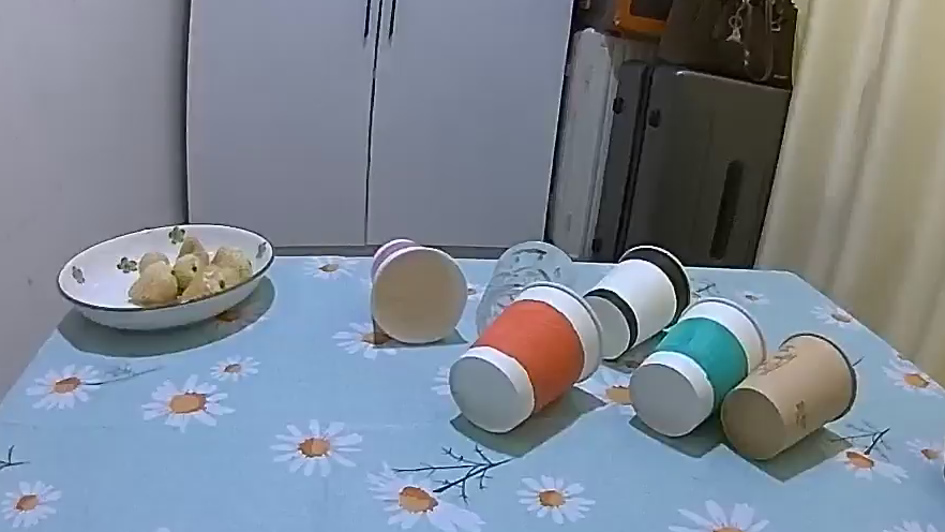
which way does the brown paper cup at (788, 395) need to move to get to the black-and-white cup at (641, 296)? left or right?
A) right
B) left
B)
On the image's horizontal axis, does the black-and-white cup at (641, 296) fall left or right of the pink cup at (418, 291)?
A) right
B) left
A)
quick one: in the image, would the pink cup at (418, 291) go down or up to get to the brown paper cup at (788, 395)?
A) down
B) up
A)
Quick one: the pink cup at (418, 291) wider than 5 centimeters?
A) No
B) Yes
B)
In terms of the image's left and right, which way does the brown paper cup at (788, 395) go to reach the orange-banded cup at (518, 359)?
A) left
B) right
A)
